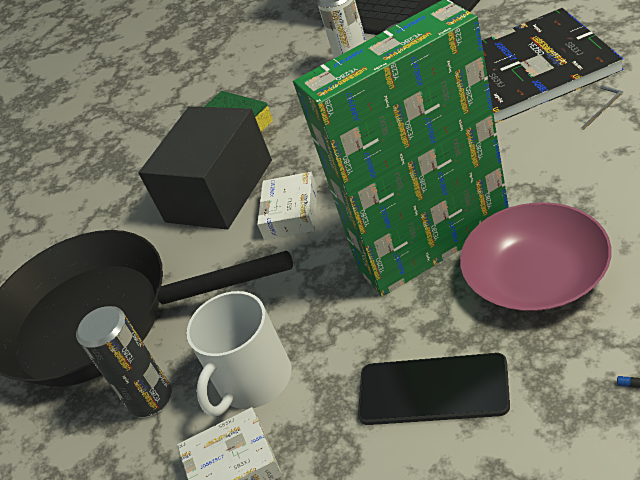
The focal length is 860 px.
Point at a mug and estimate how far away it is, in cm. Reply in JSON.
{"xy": [243, 366], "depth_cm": 87.2}
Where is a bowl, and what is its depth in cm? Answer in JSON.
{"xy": [536, 256], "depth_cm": 95.7}
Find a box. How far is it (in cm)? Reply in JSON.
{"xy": [230, 451], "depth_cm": 85.1}
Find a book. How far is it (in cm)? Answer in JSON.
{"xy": [544, 62], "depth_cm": 118.0}
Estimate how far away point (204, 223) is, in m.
1.147
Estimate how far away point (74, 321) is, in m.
1.085
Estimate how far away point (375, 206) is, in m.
0.899
